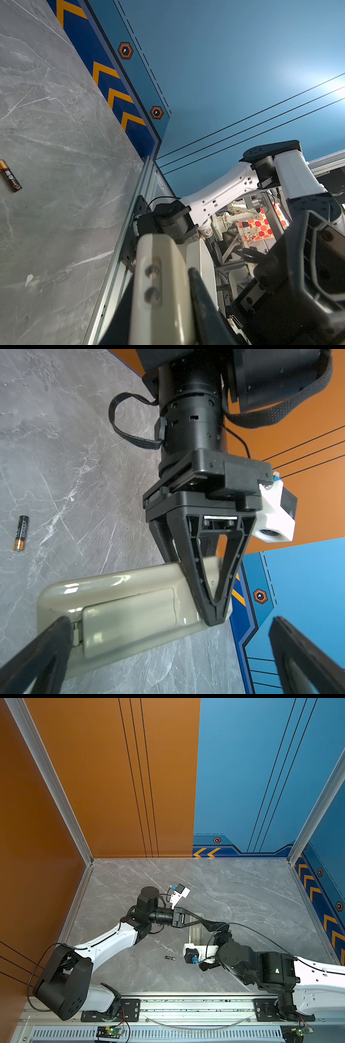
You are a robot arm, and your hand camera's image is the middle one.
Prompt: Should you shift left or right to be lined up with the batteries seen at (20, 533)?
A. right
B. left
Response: B. left

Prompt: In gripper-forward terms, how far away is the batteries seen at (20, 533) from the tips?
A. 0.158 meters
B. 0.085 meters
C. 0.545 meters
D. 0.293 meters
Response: A. 0.158 meters

